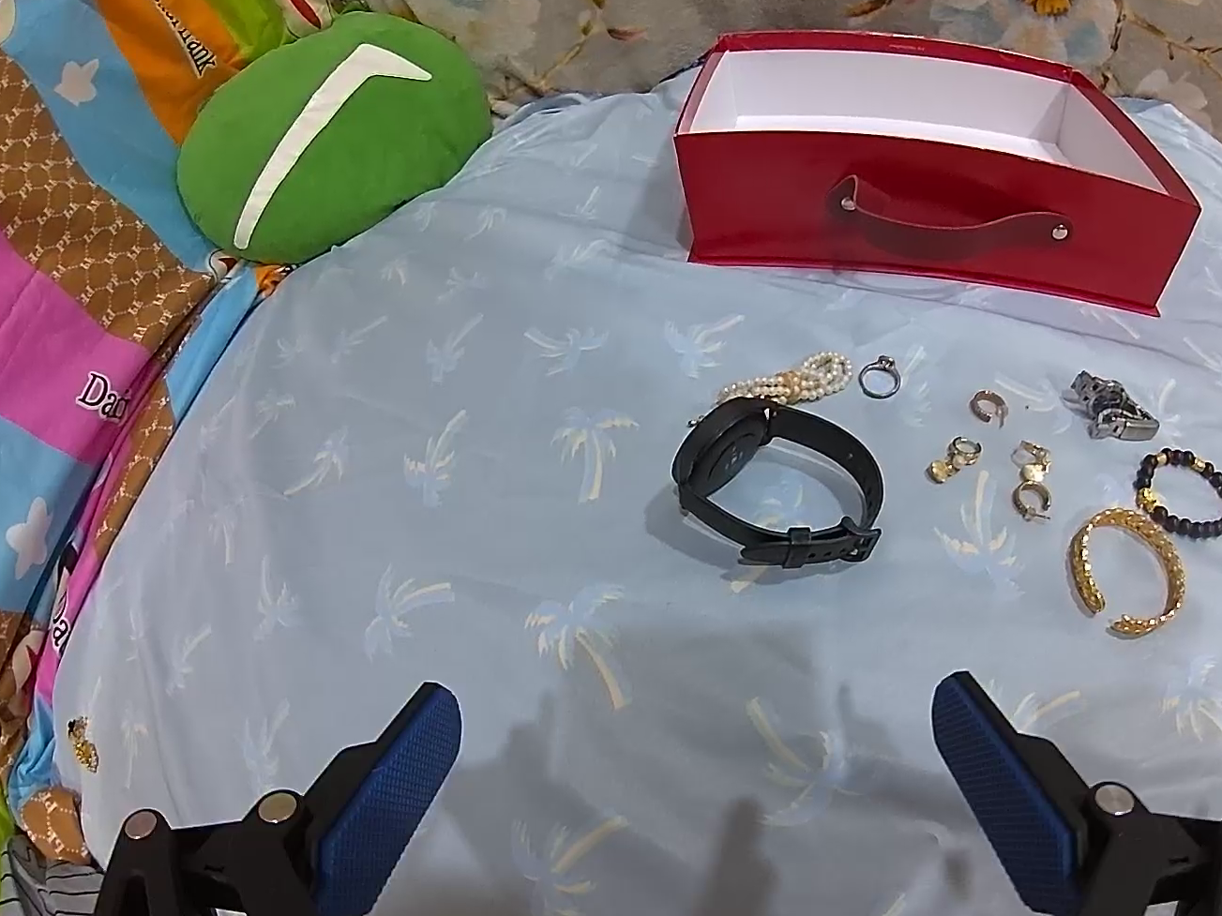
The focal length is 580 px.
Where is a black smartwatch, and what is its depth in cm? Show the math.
Location: (735, 429)
Opposite edges: (673, 471), (882, 497)
Apparent size = sqrt((882 - 673)**2 + (497 - 471)**2) = 211 px
Physical size ~ 8.3 cm
Distance from the camera = focal length * physical size / apparent size = 580 * 8.3 / 211 = 22.8 cm
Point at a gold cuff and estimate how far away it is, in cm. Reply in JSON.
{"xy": [1125, 518], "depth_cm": 20.8}
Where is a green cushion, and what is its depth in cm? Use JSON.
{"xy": [381, 134], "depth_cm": 44.4}
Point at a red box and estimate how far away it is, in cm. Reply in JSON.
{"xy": [819, 146], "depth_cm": 25.7}
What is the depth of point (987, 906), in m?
0.145
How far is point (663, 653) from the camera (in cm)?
21.4
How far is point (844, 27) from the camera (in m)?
0.433
